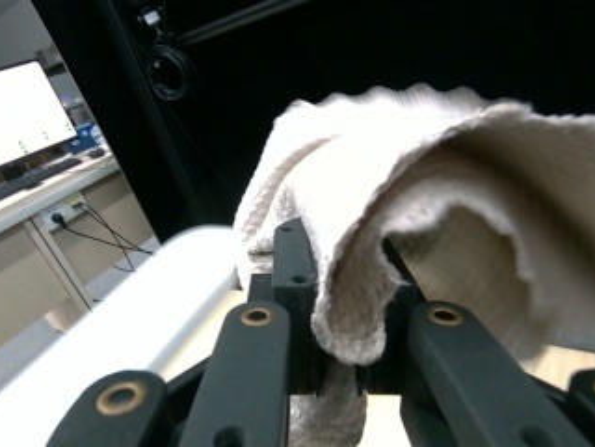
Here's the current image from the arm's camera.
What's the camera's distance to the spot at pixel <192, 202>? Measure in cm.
152.7 cm
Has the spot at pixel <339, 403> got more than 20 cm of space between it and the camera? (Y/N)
N
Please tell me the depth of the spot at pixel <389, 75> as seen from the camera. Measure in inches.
39.7 in
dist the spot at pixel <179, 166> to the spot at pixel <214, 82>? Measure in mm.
342 mm
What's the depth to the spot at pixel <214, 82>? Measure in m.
1.289 m
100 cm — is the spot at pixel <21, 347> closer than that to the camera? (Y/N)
N
